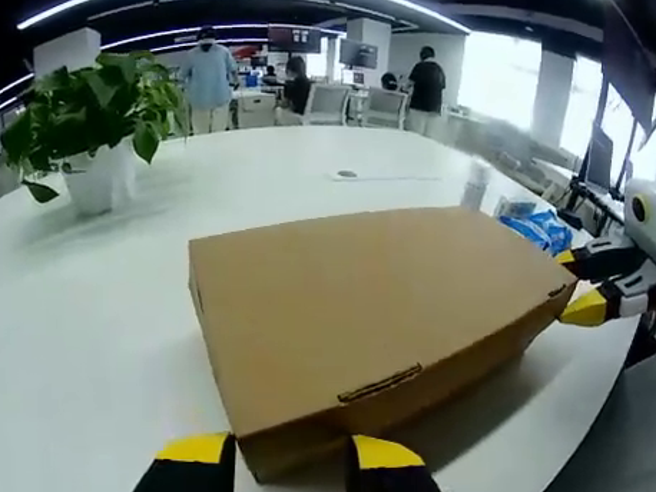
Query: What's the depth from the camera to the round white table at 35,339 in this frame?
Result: About 7.7 in from the camera.
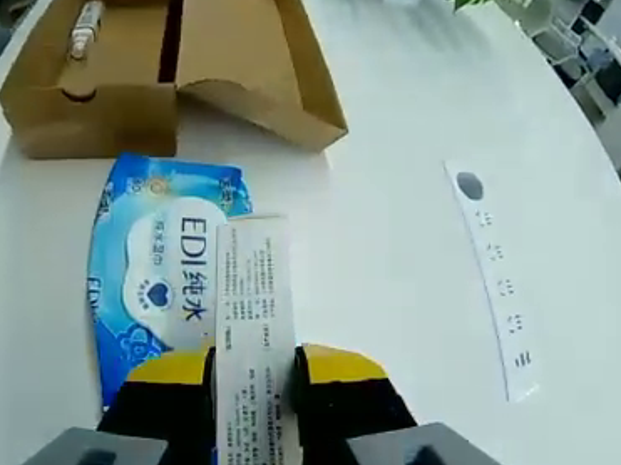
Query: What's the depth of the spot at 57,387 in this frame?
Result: About 7.6 in from the camera.
